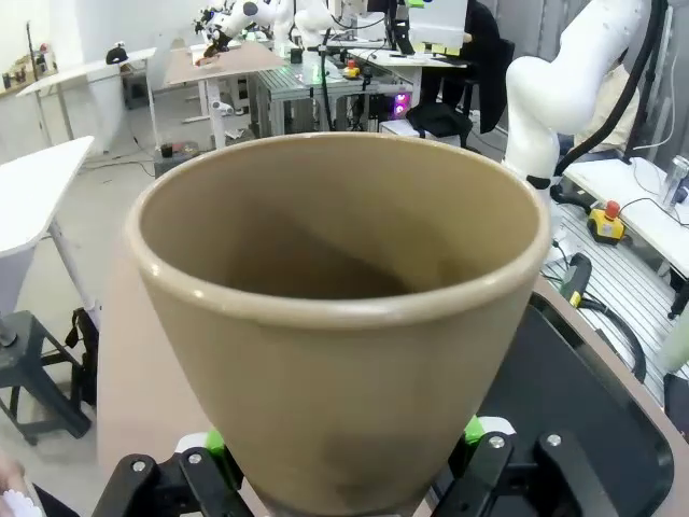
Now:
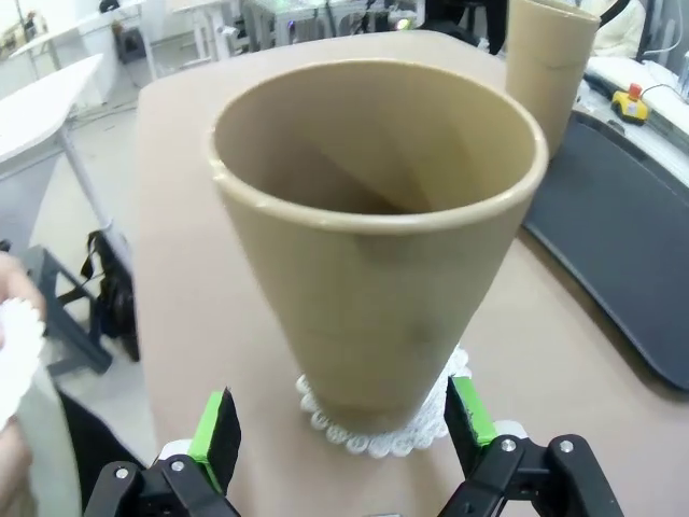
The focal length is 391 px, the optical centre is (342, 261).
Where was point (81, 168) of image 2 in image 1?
[67, 254]
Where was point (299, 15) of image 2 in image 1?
[295, 95]
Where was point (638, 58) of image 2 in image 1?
[627, 155]
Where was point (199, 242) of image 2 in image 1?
[143, 436]
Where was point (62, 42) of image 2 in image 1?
[70, 86]
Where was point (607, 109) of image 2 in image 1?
[583, 226]
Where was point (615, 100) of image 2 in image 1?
[591, 218]
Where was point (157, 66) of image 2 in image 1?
[160, 119]
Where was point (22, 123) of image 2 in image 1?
[10, 215]
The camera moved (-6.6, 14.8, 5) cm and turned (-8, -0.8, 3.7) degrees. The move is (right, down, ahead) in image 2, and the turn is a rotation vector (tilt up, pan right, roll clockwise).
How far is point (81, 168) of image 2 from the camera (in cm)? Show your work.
In image 1: (67, 254)
Lens distortion: too large to triangulate
Depth ≈ 84.4 cm
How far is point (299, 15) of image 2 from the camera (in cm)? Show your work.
In image 1: (295, 95)
Lens distortion: too large to triangulate
Depth ≈ 167.3 cm
